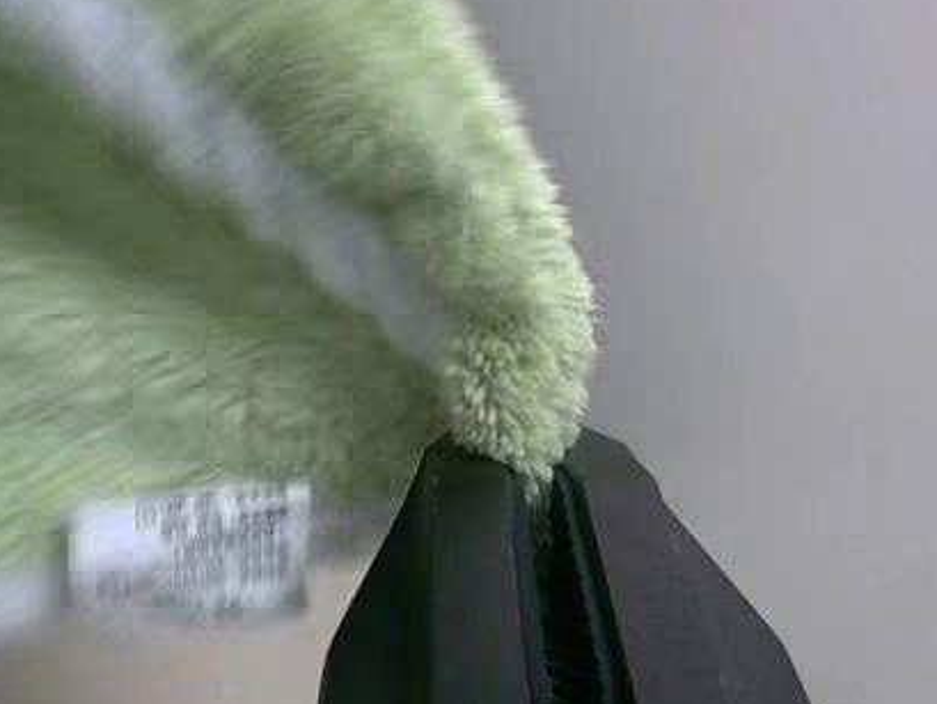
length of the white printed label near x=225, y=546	0.023 m
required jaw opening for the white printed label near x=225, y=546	0.012 m
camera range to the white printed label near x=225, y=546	0.092 m
